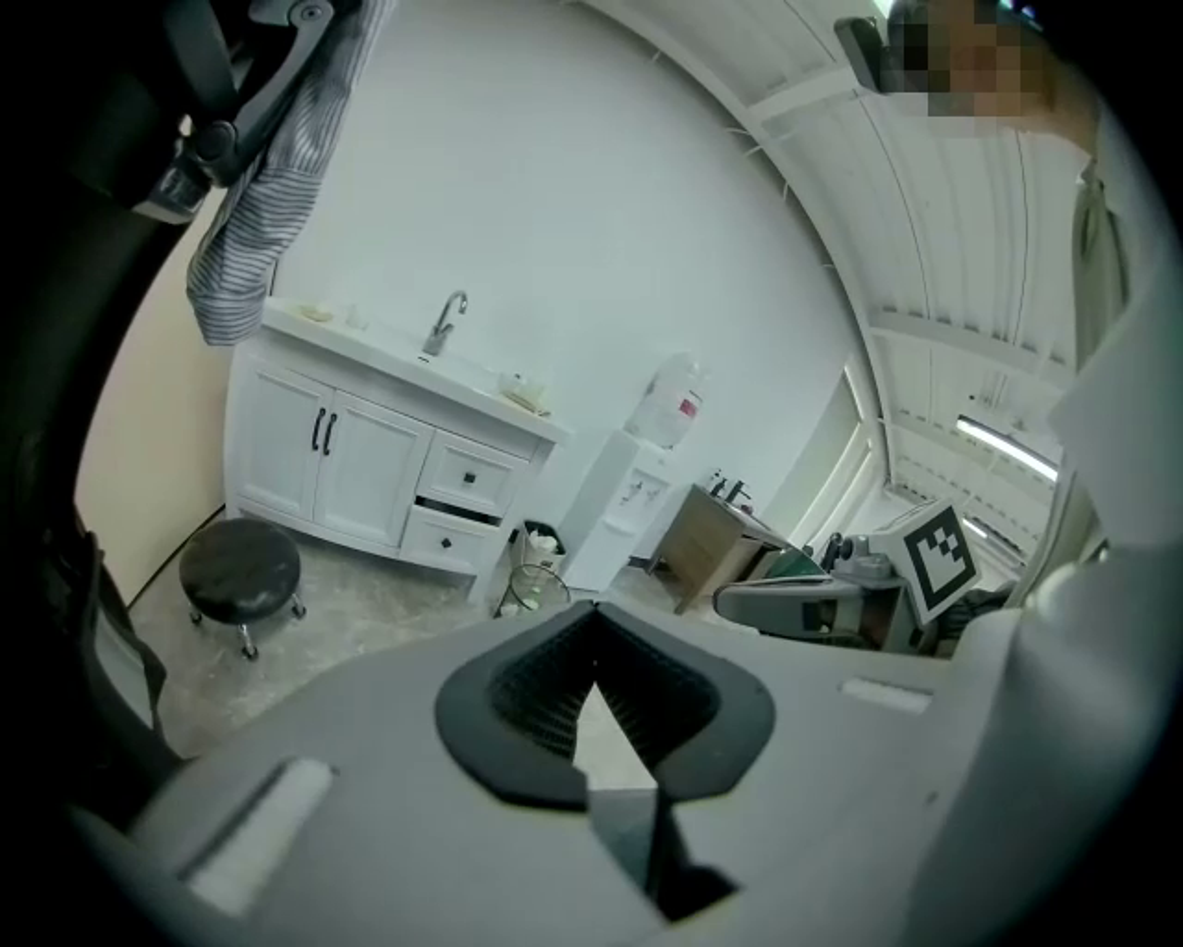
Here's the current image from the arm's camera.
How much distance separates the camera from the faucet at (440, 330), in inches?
34.9 in
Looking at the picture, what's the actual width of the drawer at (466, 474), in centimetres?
28.2 cm
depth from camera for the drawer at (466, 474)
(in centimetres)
78.4 cm
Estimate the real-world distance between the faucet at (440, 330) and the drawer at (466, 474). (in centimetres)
56.7 cm
